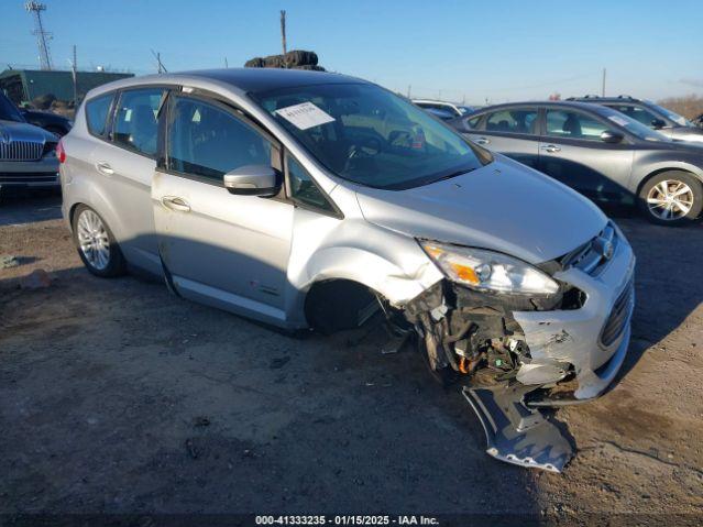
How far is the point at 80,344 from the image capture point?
3890 millimetres

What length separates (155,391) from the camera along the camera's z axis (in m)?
3.28

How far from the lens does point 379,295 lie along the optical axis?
3.12 meters

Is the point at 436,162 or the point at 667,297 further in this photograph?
the point at 667,297

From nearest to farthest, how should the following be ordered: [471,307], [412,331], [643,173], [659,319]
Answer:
[471,307] < [412,331] < [659,319] < [643,173]

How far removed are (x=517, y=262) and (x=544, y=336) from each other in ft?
1.23

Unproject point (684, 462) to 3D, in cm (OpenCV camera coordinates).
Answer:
(156, 93, 261)

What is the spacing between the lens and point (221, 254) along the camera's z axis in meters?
3.66

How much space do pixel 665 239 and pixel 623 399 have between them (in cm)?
388

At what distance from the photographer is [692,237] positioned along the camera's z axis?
6356 mm

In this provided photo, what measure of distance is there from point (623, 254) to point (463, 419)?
4.41 feet

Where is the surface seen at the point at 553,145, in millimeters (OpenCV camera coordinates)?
(2730, -1587, 7543)

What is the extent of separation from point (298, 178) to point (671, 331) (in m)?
2.81

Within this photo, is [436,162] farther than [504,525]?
Yes

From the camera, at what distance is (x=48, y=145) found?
8630 millimetres

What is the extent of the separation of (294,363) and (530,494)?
1653 mm

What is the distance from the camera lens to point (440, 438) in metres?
2.81

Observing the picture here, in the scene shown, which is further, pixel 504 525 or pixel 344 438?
pixel 344 438

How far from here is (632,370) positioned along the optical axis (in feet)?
11.2

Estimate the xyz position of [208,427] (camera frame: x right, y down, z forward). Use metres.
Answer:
(-0.75, 0.86, 2.93)

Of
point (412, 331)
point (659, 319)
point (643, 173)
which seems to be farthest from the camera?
point (643, 173)

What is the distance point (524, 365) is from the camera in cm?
278

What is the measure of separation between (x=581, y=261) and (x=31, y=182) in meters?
8.20
